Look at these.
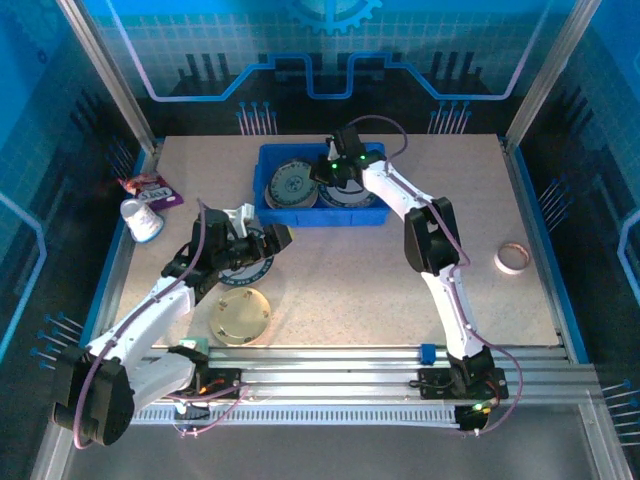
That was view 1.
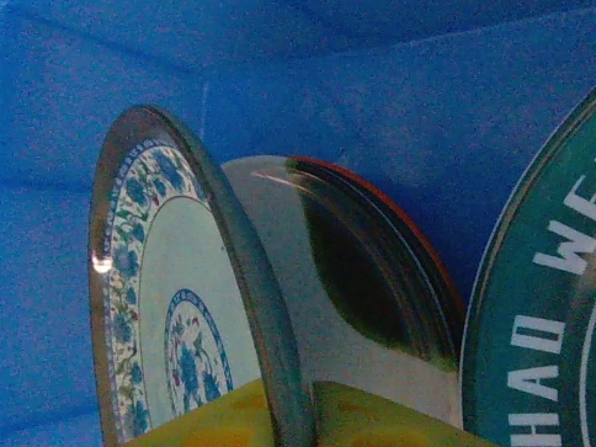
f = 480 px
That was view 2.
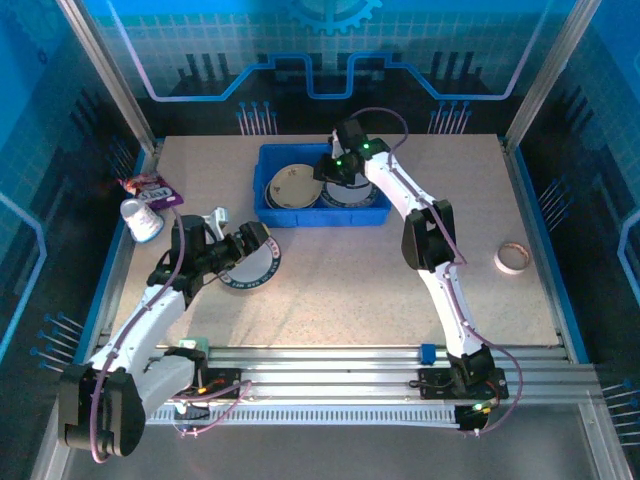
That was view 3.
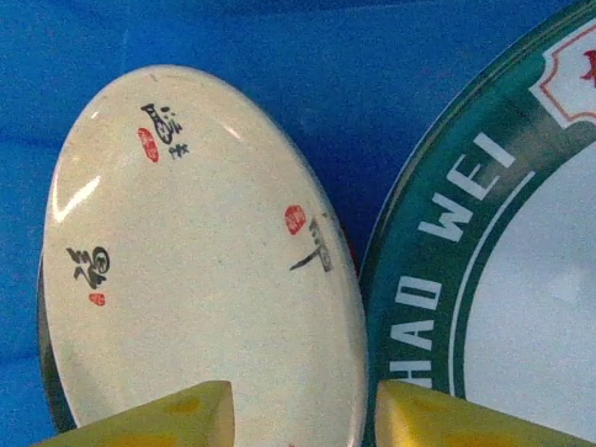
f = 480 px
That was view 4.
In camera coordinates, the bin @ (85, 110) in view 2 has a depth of 0.192 metres.
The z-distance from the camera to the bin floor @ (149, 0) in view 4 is 0.182 metres.
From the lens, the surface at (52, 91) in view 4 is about 0.202 metres away.
